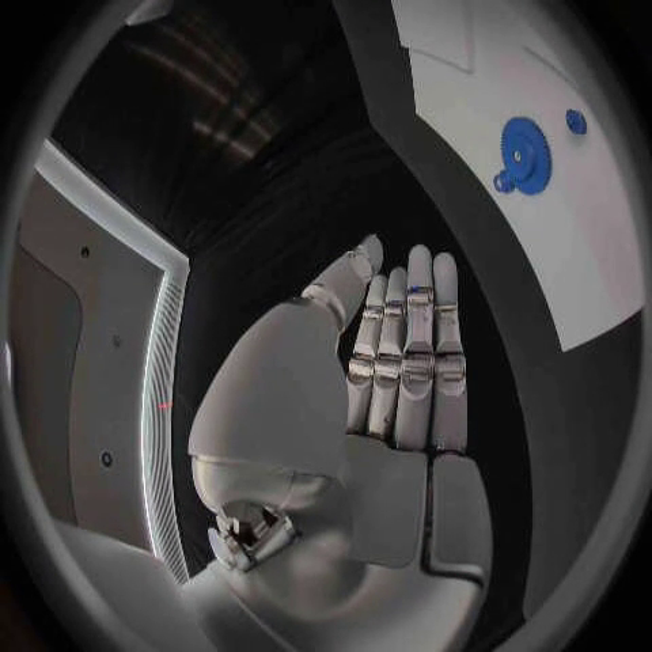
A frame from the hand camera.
The depth of the surface at 477,386 is 40.3 cm.
Measured point to point, the surface at 283,254 and the surface at 281,216 are 24.2 cm apart.
Between the surface at 351,169 and the surface at 270,234, the one more in the foreground is the surface at 351,169.
By my estimate, the surface at 281,216 is 104.1 cm from the camera.
The camera sees the surface at 321,156 at a depth of 102.0 cm.
Weighing the surface at 204,260 against the surface at 283,254 for camera distance, the nearer is the surface at 283,254.
